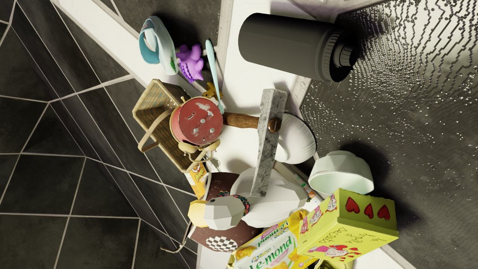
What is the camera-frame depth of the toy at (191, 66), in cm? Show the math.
Opposite edges: (183, 44), (191, 83)
True size parallel to the image plane ≈ 9.8 cm
Size in pixels = √((191 - 183)² + (83 - 44)²) = 40 px
Focal length ≈ 340 px
Distance from the camera = focal length · true size / size in pixels = 340 · 9.8 / 40 = 83.3 cm
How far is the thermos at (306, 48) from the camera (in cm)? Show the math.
Opposite edges: (238, 36), (358, 56)
True size parallel to the image plane ≈ 19.3 cm
Size in pixels = √((358 - 238)² + (56 - 36)²) = 122 px
Distance from the camera = focal length · true size / size in pixels = 340 · 19.3 / 122 = 53.8 cm
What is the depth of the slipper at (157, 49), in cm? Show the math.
Opposite edges: (153, 15), (168, 75)
True size parallel to the image plane ≈ 15.1 cm
Size in pixels = √((168 - 153)² + (75 - 15)²) = 62 px
Distance from the camera = focal length · true size / size in pixels = 340 · 15.1 / 62 = 82.8 cm
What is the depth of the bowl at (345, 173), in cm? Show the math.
Opposite edges: (308, 180), (373, 180)
True size parallel to the image plane ≈ 12.2 cm
Size in pixels = 373 - 308 = 65 px
Distance from the camera = focal length · true size / size in pixels = 340 · 12.2 / 65 = 63.8 cm
